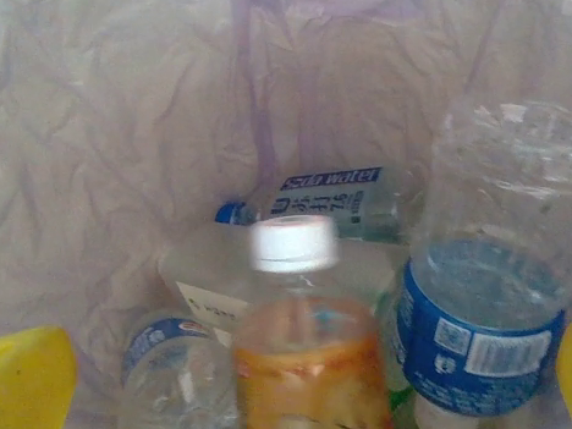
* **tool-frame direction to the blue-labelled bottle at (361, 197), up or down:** down
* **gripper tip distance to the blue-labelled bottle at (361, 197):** 210 mm
